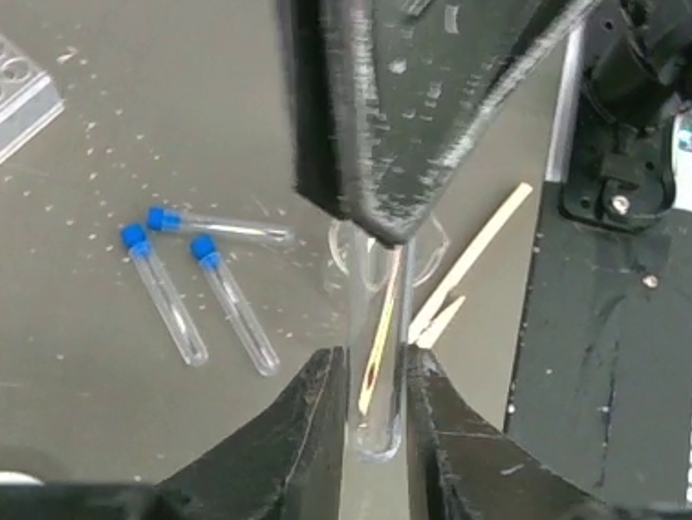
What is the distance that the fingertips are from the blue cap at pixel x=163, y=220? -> The distance separating the blue cap at pixel x=163, y=220 from the fingertips is 0.291 meters.
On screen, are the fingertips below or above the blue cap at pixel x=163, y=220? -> In the photo, the fingertips are below the blue cap at pixel x=163, y=220.
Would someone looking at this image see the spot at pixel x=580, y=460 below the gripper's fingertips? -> Yes.
